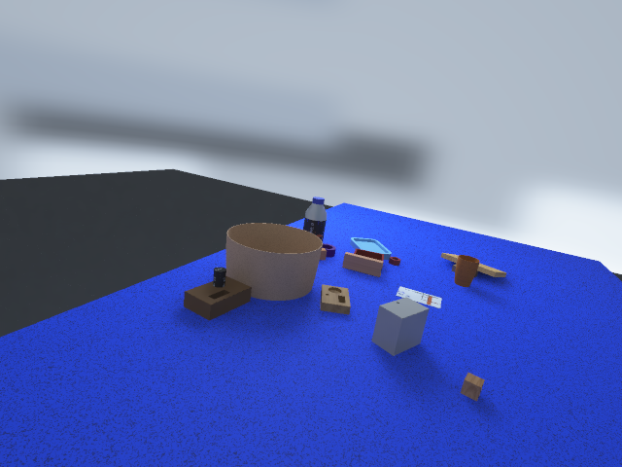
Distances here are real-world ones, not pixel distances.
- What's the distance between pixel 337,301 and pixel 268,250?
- 21.8 cm
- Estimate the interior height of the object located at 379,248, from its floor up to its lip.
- 0.8 cm
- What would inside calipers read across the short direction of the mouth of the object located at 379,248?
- 6.7 cm
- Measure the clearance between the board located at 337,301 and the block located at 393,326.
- 7.4 cm
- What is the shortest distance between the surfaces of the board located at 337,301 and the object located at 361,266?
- 13.6 cm
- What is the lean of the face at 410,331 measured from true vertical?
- 0 degrees
